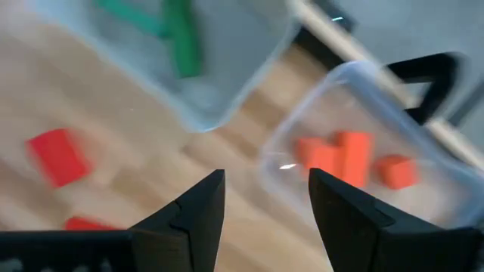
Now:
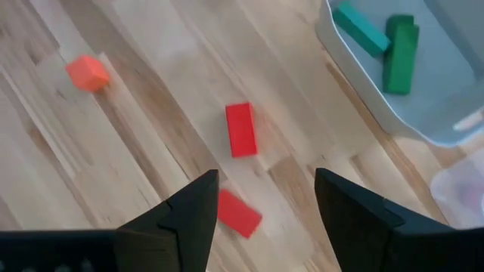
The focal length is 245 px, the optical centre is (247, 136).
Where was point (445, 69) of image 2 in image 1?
[240, 34]
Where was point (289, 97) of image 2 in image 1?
[100, 109]
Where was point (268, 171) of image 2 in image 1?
[109, 187]
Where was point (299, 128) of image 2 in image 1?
[121, 136]
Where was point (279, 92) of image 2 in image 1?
[89, 107]
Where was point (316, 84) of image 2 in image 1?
[122, 87]
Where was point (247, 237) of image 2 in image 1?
hidden
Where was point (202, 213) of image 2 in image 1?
on the gripper
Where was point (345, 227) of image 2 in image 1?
on the gripper
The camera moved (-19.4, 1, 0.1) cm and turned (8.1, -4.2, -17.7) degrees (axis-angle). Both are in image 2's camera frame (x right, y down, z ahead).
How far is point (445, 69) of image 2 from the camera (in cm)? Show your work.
Same point in image 1: (240, 34)
Lens distortion: small
Without the rotation = (240, 34) rotated by (-8.1, 4.2, 17.7) degrees = (283, 77)
Shift in x = 283 - 445 = -162 px
Pixels from centre = 283 - 247 = 36 px
Depth = (focal length × move right - pixels from centre × move ahead) / shift = (245 × (-19.4) - 36 × 0.1) / (-162) = (-4753 - 3.6) / (-162) = -4756.6 / (-162) = 29.4 cm
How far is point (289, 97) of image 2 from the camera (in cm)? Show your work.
Same point in image 1: (100, 109)
Lens distortion: small
Without the rotation = (100, 109) rotated by (-8.1, 4.2, 17.7) degrees = (134, 105)
Shift in x = 134 - 289 = -155 px
Pixels from centre = 134 - 247 = -113 px
Depth = (focal length × move right - pixels from centre × move ahead) / shift = (245 × (-19.4) - (-113) × 0.1) / (-155) = (-4753 - (-11.3)) / (-155) = -4741.7 / (-155) = 30.6 cm
